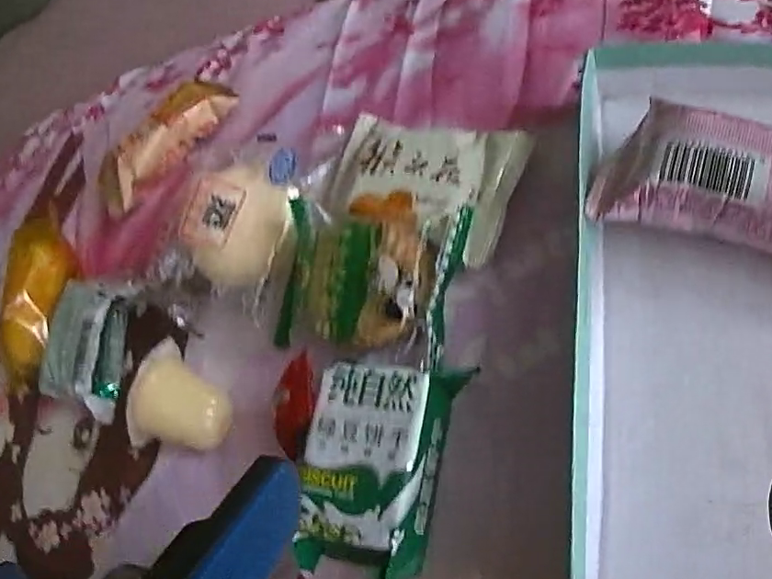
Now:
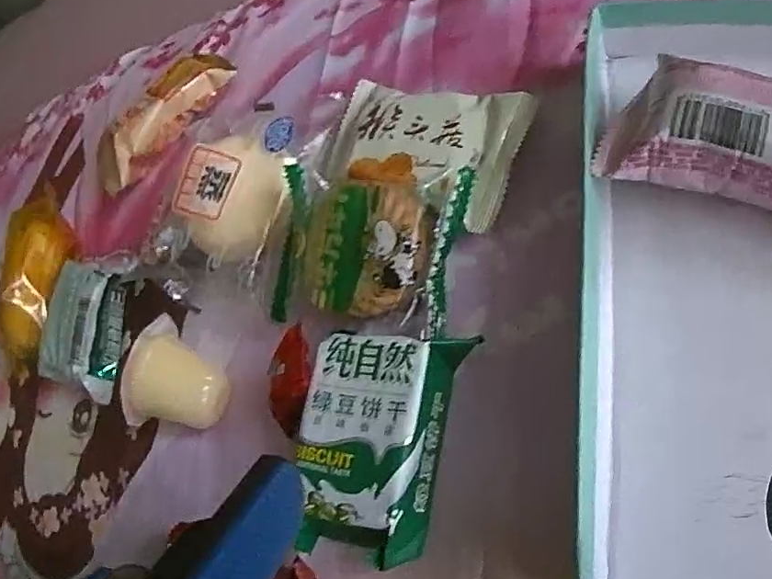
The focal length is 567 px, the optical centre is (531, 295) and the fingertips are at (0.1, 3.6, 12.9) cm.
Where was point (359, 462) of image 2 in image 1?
[363, 485]
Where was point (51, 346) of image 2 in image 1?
[52, 364]
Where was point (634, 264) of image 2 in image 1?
[625, 300]
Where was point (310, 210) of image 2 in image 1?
[314, 242]
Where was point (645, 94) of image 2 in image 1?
[636, 137]
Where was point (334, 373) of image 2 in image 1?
[339, 401]
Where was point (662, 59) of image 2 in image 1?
[652, 103]
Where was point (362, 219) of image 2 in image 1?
[365, 253]
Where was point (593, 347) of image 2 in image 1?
[585, 378]
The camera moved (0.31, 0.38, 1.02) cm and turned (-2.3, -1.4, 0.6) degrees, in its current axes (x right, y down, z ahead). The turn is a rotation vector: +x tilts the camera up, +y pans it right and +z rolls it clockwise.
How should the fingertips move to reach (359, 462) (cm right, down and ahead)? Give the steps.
Match in image 1: (363, 485)
Lens distortion: too large to triangulate
Estimated depth: about 16.0 cm
Right of the camera: about -5.2 cm
Down from the camera: about 5.0 cm
From the fingertips = (right, down, depth) - fingertips = (-5.2, 5.0, 16.0) - (0.1, 3.6, 12.9) = (-5.3, 1.4, 3.1) cm
Is that point where the fingertips would close? no
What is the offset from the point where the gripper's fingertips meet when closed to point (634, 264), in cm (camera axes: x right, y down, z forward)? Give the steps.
Match in image 1: (625, 300)
Lens distortion: small
Corrected for the turn = (625, 300) rotated by (2.3, 1.4, -0.6) degrees = (639, 276)
Parallax in y = 276 - 264 = 12 px
Pixels from centre = 276 - 295 = -19 px
Depth = (focal length * move down - pixels from centre * move ahead) / parallax = (567 * 0.38 - (-19) * 1.02) / 12 = (215.46 - (-19.38)) / 12 = 234.84 / 12 = 19.6 cm
Right of the camera = (x - centre x) * depth / focal length = (634 - 531) * 19.6 / 567 = 3.6 cm
Down from the camera = (y - centre y) * depth / focal length = (264 - 295) * 19.6 / 567 = -1.1 cm
From the fingertips = (right, down, depth) - fingertips = (3.6, -1.1, 19.6) - (0.1, 3.6, 12.9) = (3.5, -4.7, 6.7) cm
Is that point where the fingertips would close? no
